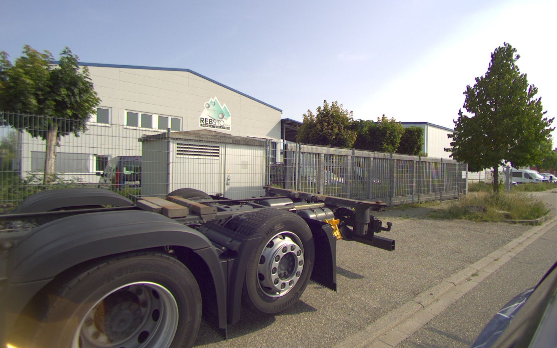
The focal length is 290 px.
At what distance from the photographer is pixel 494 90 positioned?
33.7ft

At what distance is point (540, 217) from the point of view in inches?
359

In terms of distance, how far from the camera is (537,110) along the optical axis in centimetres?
974

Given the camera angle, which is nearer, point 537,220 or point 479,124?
point 537,220

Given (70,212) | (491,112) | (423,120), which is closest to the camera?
(70,212)

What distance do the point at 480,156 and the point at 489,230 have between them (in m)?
4.58

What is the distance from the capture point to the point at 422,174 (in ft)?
43.4

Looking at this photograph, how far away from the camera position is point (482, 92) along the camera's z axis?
35.8 feet

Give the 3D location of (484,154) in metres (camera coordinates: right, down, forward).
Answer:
(7.85, -0.59, 10.80)

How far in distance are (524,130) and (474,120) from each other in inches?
61.1

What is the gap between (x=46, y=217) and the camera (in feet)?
8.85

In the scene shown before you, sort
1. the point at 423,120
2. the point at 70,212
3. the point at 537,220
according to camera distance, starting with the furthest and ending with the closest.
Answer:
the point at 423,120, the point at 537,220, the point at 70,212

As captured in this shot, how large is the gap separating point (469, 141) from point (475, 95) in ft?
5.60

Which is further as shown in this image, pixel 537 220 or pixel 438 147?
pixel 438 147

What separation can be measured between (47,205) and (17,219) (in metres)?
0.28

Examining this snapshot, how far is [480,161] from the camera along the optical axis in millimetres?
11214

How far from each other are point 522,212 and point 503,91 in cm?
401

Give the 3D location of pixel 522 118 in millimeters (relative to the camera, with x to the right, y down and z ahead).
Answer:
(8286, -1685, 9630)

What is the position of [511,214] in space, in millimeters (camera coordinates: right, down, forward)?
(7576, 1352, 9216)

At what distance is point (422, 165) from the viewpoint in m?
12.7

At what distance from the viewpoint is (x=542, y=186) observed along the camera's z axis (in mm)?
29214

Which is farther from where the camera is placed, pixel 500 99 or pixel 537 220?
pixel 500 99

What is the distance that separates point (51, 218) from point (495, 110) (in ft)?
42.1
